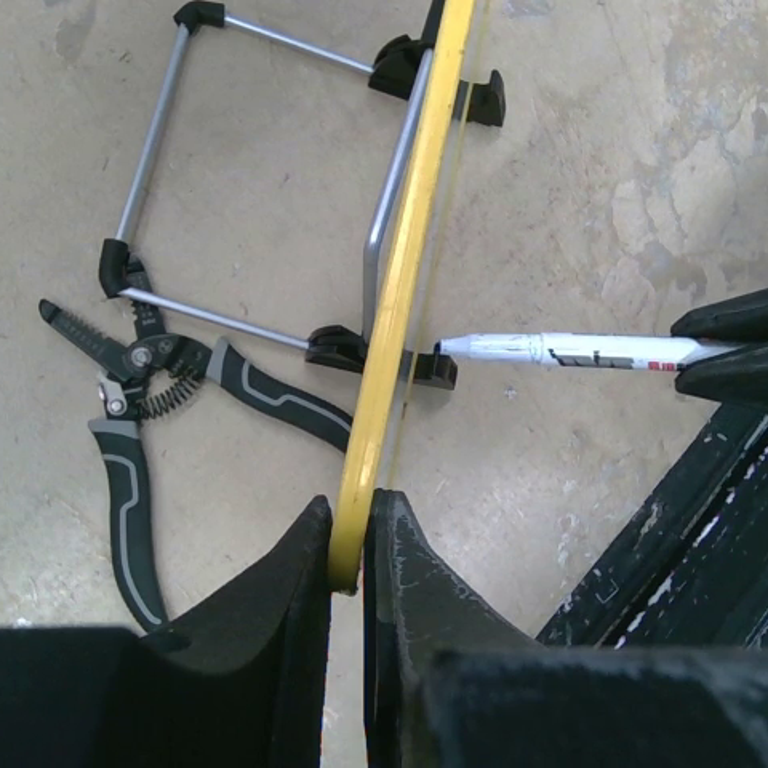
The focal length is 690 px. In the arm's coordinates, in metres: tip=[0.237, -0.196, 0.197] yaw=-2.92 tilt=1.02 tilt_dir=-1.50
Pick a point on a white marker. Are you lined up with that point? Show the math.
White marker: at (583, 351)
Where the gripper would land if lowered vertically: (286, 502)
Gap right in the image ≈ 0.070 m
Gap up in the image ≈ 0.044 m
Image right, in the arm's axes = (cos(yaw), sin(yaw)) = (cos(-2.92), sin(-2.92)) = (-0.976, -0.220)
Image up, in the arm's axes = (-sin(yaw), cos(yaw)) = (0.220, -0.976)
Move = gap right × image right + gap up × image up = 0.070 × (-0.976, -0.220) + 0.044 × (0.220, -0.976) = (-0.059, -0.058) m
New position = tip + move = (0.237, -0.196) + (-0.059, -0.058) = (0.178, -0.254) m
Distance to move = √((-0.059)² + (-0.058)²) = 0.083 m
Lined up (within 0.02 m)? 0.083 ≥ 0.02, so no
